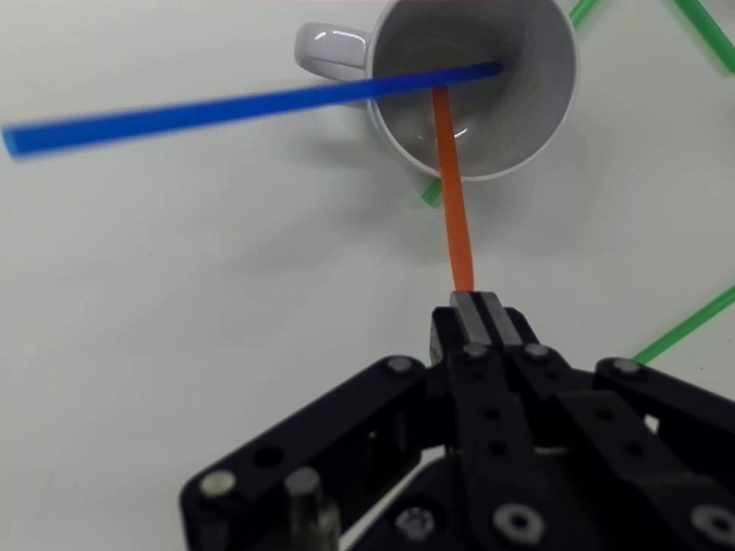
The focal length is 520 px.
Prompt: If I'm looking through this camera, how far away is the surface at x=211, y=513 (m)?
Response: 0.081 meters

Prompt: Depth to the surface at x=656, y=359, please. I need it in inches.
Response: 14.5 inches

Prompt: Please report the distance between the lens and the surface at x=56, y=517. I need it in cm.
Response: 37.3 centimeters

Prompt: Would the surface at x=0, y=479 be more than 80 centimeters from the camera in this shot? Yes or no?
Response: No

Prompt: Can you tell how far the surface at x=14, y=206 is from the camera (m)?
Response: 0.320 meters

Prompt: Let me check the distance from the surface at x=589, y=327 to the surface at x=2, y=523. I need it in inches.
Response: 17.1 inches

